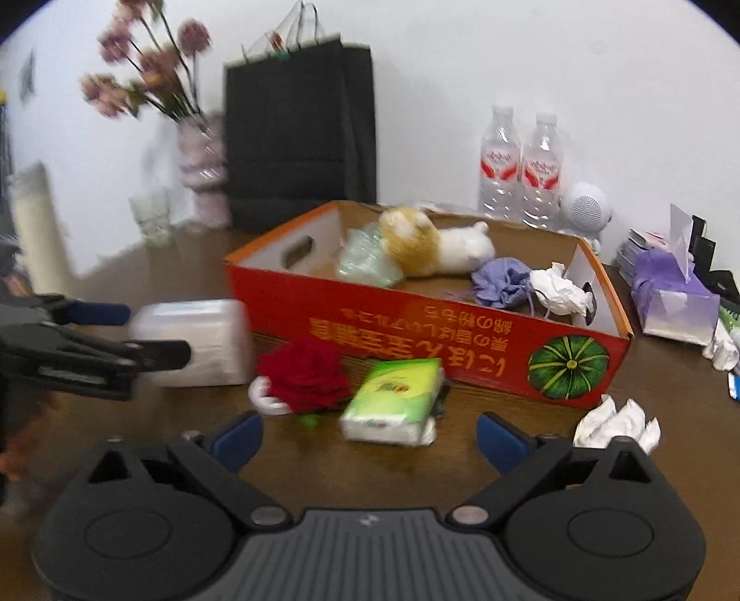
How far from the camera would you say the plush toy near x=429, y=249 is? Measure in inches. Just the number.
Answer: 13.6
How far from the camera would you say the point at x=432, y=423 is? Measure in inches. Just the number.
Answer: 8.3
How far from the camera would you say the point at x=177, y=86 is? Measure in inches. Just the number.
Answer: 16.7
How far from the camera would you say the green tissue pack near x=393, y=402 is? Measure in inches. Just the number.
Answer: 7.9
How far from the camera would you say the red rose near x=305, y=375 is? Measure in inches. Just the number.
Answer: 8.5
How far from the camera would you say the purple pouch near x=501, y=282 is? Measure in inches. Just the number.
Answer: 12.0
